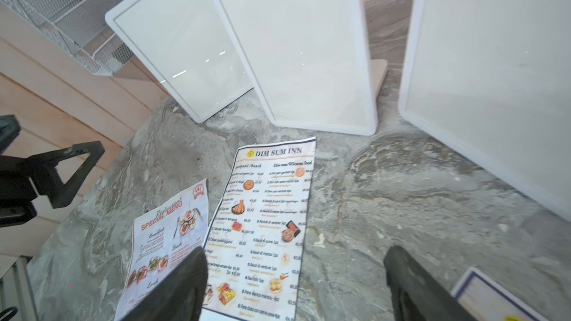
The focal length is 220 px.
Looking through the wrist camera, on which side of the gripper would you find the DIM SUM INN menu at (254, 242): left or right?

Left

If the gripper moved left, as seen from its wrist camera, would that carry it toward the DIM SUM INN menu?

Yes

